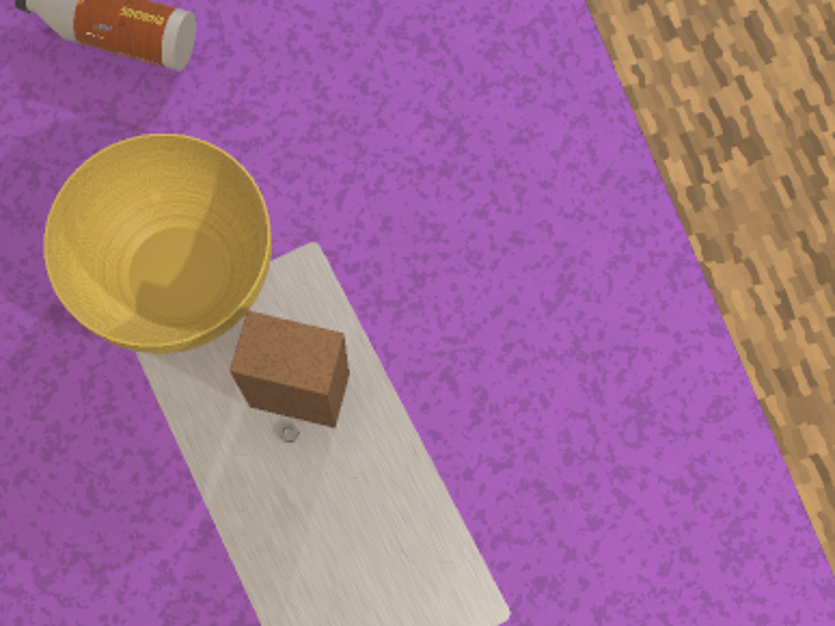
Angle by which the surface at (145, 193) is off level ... 50°
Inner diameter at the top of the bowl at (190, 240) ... 22.4 cm
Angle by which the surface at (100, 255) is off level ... 45°
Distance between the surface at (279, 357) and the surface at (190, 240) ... 26.3 cm
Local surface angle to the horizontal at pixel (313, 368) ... 0°
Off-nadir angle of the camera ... 17°
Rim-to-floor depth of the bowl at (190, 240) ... 10.9 cm
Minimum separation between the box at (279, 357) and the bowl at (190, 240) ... 2.1 cm
